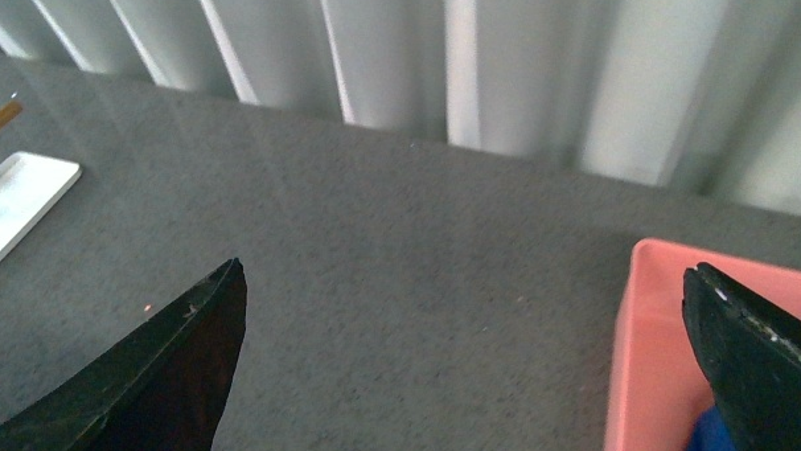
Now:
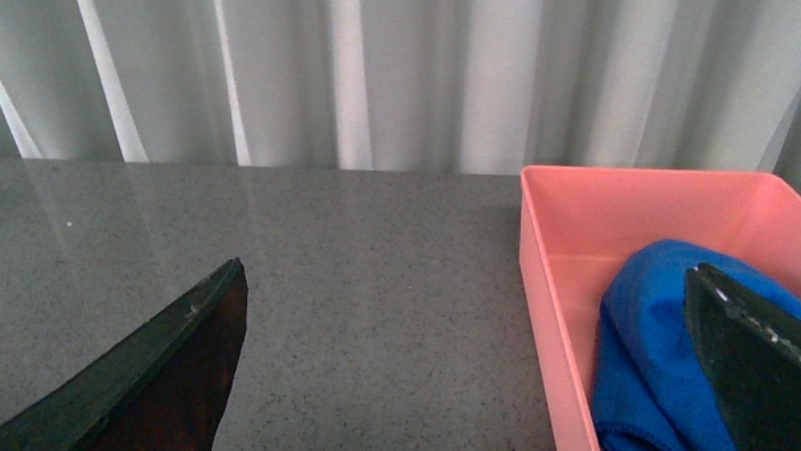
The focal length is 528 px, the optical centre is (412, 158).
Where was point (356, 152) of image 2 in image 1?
[464, 127]
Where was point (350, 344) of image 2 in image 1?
[409, 389]
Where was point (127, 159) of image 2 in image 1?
[241, 98]
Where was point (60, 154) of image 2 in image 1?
[184, 84]
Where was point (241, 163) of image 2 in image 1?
[346, 120]
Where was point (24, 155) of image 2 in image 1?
[156, 81]
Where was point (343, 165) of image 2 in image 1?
[450, 138]
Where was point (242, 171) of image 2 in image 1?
[345, 131]
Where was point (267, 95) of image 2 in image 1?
[372, 59]
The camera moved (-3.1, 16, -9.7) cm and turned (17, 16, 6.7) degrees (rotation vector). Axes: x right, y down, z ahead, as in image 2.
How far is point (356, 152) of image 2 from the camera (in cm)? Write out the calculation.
In image 1: (464, 127)
Lens distortion: small
Without the rotation = (464, 127) rotated by (-17, -16, -6.7) degrees = (319, 290)
Disparity in y = 290 - 152 = 138 px
Pixels from centre = 290 - 158 = 132 px
Depth = (focal length · move down - pixels from centre · move ahead) / disparity = (528 · 16 - 132 · (-9.7)) / 138 = (8448 - (-1280.4)) / 138 = 9728.4 / 138 = 70.5 cm
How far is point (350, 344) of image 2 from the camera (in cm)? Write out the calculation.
In image 1: (409, 389)
Lens distortion: small
Without the rotation = (409, 389) rotated by (-17, -16, -6.7) degrees = (285, 635)
Disparity in y = 635 - 344 = 291 px
Pixels from centre = 635 - 158 = 477 px
Depth = (focal length · move down - pixels from centre · move ahead) / disparity = (528 · 16 - 477 · (-9.7)) / 291 = (8448 - (-4626.9)) / 291 = 13074.9 / 291 = 44.9 cm
